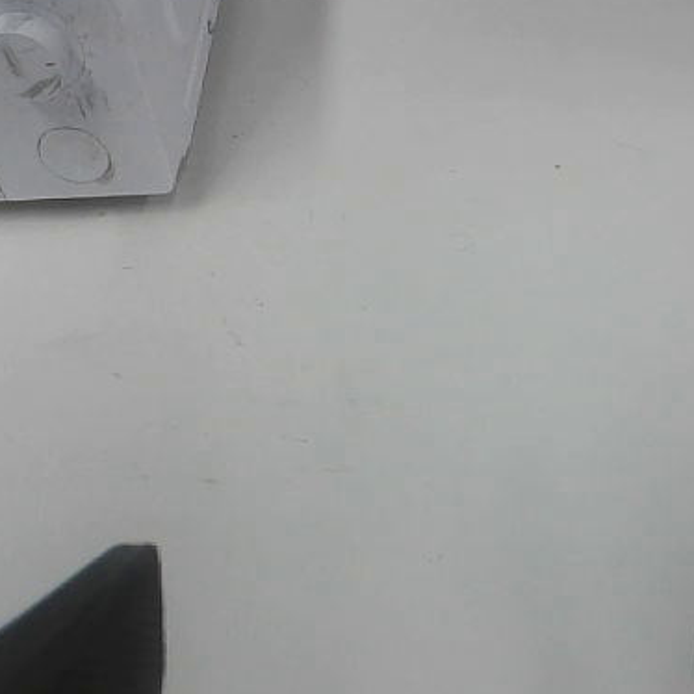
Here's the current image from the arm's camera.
Question: Figure out the distance from the fingertips to the round button at pixel (73, 153). Round it. Say it as you would aloud.
Answer: Seventeen inches

Question: Before grasping the microwave at pixel (8, 78), what lateral and vertical alignment move is needed? Round it. Say it as you would aloud.
Answer: Left by eight inches / up by two inches

Question: if the hand moves 27 inches straight ahead, does it still fall short of the microwave at pixel (8, 78)
Reply YES or NO.
Answer: NO

